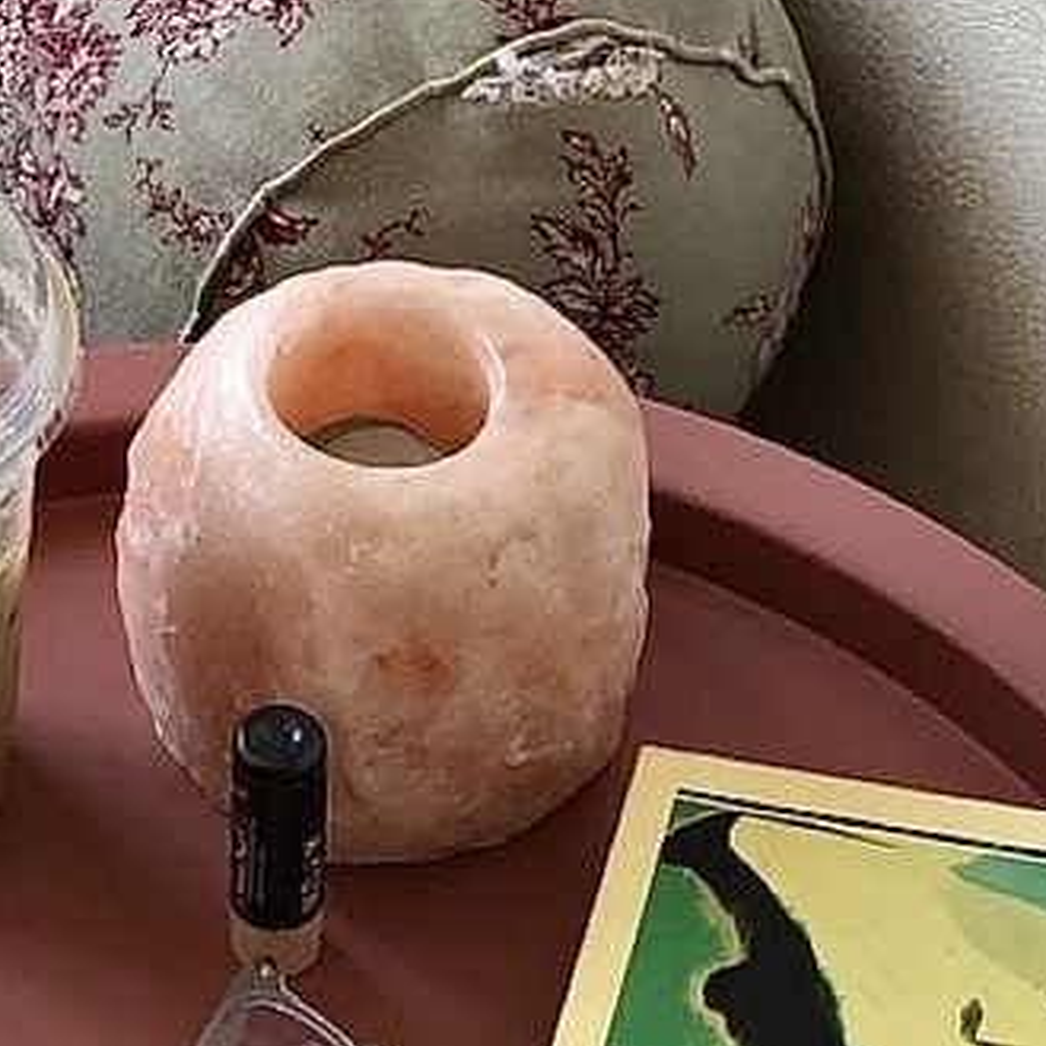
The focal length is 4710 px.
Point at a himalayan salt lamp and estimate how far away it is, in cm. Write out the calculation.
Location: (392, 548)
Edge pixels: (322, 275), (468, 840)
Size in the image = √((468 − 322)² + (840 − 275)²) = 584 px
Actual size ≈ 11.9 cm
Depth = focal length × actual size ÷ size in the image = 4710 × 11.9 ÷ 584 = 96.0 cm
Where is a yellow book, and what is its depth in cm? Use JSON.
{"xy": [847, 1041], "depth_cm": 93.5}
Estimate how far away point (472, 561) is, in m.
0.943
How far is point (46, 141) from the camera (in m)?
1.149
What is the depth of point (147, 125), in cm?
111.5
